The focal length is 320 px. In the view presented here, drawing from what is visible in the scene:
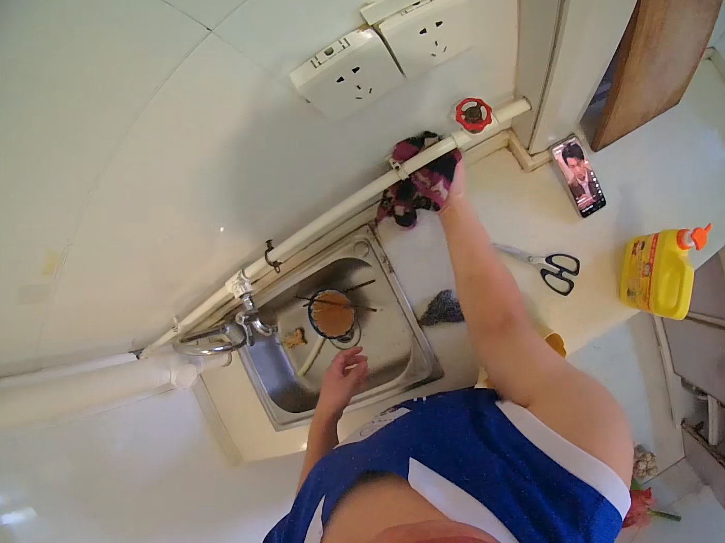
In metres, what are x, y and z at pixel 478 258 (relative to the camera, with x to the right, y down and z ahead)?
(0.172, -0.021, 0.445)

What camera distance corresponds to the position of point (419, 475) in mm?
204

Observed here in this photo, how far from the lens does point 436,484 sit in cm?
19.0

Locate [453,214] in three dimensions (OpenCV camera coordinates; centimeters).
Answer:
(14.6, -9.2, 48.8)

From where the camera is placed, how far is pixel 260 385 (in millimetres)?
861

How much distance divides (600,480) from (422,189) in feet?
1.51

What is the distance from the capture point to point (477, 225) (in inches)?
18.26

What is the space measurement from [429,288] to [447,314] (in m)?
0.07

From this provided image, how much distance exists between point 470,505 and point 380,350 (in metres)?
0.72

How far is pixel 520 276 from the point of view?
23.52 inches

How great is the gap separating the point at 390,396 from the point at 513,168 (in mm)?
577

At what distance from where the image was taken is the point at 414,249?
68.4cm

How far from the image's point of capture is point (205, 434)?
2.800ft

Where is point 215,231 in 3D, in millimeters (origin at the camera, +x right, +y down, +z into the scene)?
(-296, -82, 583)

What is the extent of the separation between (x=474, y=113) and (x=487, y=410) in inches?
14.58

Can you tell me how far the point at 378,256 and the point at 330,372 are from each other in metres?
0.29

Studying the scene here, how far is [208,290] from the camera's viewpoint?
686 millimetres

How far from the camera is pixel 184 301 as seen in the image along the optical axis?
70.7cm
